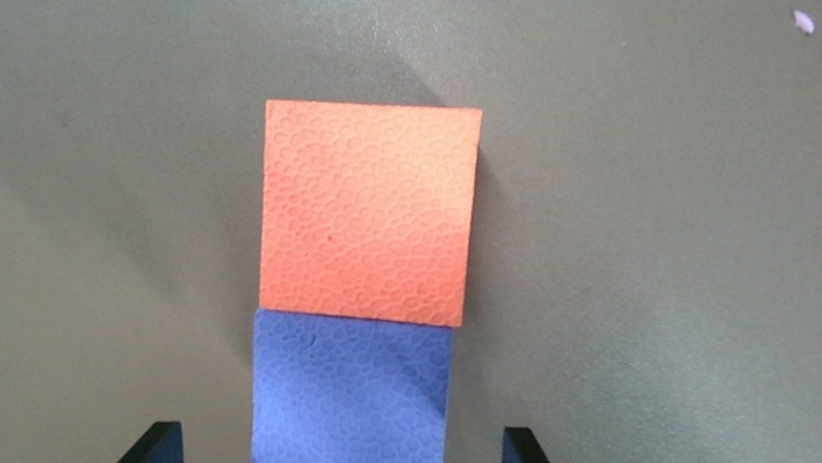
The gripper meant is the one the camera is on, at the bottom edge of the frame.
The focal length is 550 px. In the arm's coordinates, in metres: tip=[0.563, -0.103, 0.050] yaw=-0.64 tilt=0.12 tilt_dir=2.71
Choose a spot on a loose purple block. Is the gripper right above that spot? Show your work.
Loose purple block: pixel (351, 414)
Going straight down, the gripper lands at: (343, 454)
Gap right in the image ~ 0.003 m
Gap up in the image ~ 0.014 m
Image right, in the arm's axes = (cos(yaw), sin(yaw)) = (cos(-0.64), sin(-0.64)) = (0.802, -0.597)
Image up, in the arm's axes = (-sin(yaw), cos(yaw)) = (0.597, 0.802)
Move = gap right * image right + gap up * image up = 0.003 * (0.802, -0.597) + 0.014 * (0.597, 0.802) = (0.011, 0.009) m
Goal = tip + move = (0.563, -0.103) + (0.011, 0.009) = (0.574, -0.094) m
Distance to move = sqrt(0.011**2 + 0.009**2) = 0.014 m
Lined up (within 0.02 m)? 0.014 < 0.02, so yes
